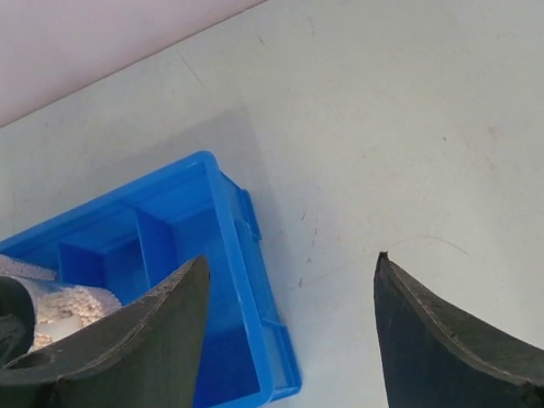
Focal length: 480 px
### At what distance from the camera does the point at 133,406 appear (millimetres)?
Approximately 79 mm

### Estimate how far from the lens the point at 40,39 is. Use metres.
Approximately 0.511 m

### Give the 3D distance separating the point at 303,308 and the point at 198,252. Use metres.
Approximately 0.116 m

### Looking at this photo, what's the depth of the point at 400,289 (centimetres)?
Approximately 11.2 cm

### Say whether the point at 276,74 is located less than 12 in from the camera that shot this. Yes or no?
No

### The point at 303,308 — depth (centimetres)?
Approximately 40.1 cm

